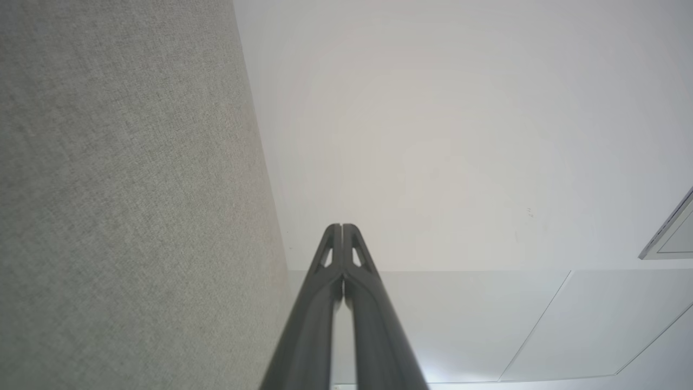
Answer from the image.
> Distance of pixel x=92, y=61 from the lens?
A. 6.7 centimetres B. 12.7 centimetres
B
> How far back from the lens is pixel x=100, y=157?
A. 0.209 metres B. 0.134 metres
B
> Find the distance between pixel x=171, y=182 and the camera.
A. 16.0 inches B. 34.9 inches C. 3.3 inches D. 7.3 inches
D
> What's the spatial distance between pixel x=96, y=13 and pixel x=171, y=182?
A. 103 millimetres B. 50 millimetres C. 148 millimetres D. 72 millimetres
A
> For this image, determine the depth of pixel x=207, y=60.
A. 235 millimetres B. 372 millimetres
A
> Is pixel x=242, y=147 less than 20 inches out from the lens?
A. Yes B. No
A
